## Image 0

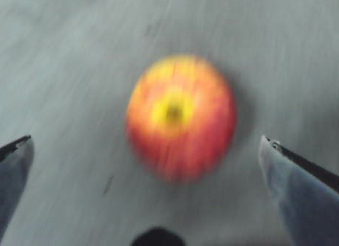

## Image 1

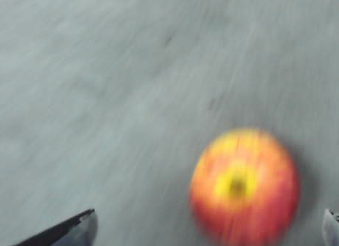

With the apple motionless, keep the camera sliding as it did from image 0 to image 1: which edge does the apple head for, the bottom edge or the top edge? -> the bottom edge
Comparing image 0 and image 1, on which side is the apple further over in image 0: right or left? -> left
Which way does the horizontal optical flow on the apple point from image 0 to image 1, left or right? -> right
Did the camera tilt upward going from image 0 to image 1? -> yes
